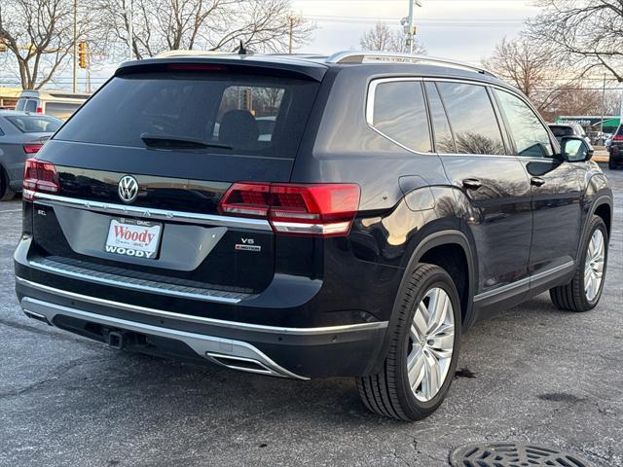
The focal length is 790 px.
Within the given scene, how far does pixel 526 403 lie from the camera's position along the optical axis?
421cm

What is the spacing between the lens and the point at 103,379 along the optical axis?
4.40 metres

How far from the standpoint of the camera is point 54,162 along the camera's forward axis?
3.85 meters

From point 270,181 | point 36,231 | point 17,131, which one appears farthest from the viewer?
point 17,131

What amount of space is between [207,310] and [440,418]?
4.67 ft

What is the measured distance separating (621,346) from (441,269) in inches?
83.2

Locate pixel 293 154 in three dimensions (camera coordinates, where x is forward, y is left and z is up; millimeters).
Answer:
(3295, 75, 332)

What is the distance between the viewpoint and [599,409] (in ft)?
13.6

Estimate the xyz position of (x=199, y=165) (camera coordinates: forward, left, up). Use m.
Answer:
(3.39, 0.48, 0.29)

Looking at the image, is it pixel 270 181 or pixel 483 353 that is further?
pixel 483 353

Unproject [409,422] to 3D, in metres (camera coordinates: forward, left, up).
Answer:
(3.88, -0.48, -0.93)

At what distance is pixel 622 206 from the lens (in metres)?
14.7

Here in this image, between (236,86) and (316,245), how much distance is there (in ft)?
3.15

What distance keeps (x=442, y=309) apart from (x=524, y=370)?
1093 millimetres

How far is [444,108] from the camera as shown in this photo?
4355 mm

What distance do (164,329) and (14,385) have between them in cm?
138

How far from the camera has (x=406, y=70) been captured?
410 cm

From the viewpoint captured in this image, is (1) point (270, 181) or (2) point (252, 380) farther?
(2) point (252, 380)

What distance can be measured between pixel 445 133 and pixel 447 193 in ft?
1.47

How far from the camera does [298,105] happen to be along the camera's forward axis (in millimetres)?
3445

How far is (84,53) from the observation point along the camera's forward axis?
37281 mm

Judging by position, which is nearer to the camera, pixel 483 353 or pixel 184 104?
pixel 184 104

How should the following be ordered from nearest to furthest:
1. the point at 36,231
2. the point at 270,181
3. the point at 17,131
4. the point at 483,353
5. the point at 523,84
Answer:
the point at 270,181
the point at 36,231
the point at 483,353
the point at 17,131
the point at 523,84
